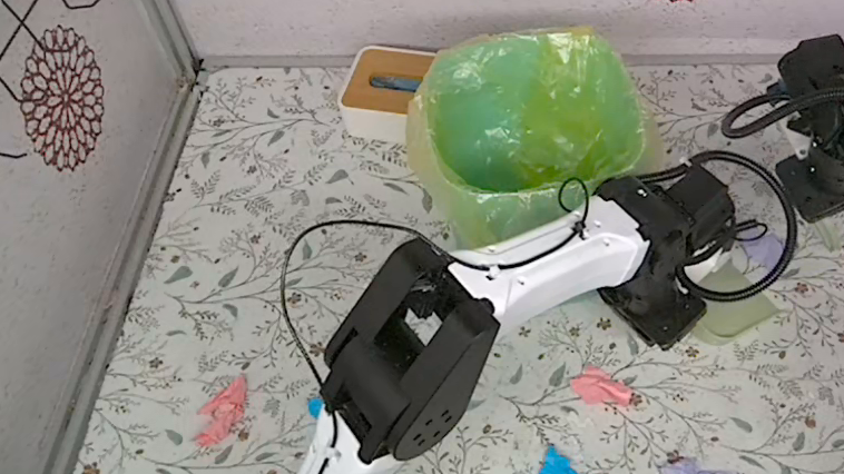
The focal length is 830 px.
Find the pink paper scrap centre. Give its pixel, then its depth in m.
(594, 385), 0.906 m
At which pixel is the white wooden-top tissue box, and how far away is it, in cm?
(378, 86), 114.0 cm
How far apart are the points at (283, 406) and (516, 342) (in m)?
0.26
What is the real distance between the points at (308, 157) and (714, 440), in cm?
62.9
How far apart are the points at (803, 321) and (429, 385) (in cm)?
58.5
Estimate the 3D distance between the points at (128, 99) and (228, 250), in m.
0.28
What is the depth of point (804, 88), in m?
0.76
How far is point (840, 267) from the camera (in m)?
1.02
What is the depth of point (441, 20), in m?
1.22
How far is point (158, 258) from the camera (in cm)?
102.4
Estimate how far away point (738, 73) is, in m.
1.23
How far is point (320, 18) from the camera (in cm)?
121.2
